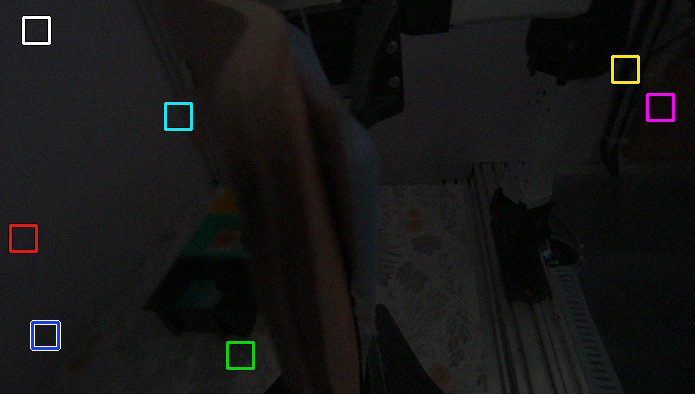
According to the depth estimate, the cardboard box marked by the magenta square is 0.733 m from the camera.
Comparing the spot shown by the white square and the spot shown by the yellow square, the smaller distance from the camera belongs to the spot shown by the white square.
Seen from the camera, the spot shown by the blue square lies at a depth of 0.585 m.
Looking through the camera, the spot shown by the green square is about 0.575 m away.
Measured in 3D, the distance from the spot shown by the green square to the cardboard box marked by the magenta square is 0.952 m.
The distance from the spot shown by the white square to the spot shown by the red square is 0.334 m.
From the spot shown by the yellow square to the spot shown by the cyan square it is 1.016 m.
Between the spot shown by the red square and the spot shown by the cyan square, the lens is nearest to the spot shown by the red square.
